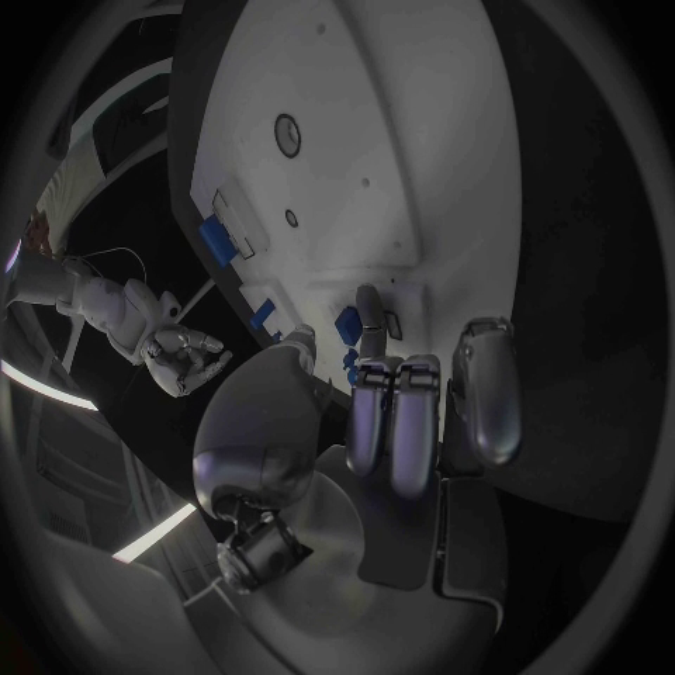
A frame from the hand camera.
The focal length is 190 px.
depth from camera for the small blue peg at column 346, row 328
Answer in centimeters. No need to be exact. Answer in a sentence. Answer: In camera coordinates, the small blue peg at column 346, row 328 has a depth of 15 cm.
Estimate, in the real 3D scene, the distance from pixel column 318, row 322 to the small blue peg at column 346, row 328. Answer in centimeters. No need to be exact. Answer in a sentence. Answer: The vector from pixel column 318, row 322 to the small blue peg at column 346, row 328 has a length of 9 cm.
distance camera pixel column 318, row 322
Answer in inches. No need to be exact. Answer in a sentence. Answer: Pixel column 318, row 322 appears at a camera distance of 9 in.
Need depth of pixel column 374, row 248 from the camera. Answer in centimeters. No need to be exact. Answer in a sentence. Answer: Pixel column 374, row 248 has a depth from the camera of 10 cm.
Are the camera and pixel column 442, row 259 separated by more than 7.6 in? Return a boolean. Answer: False
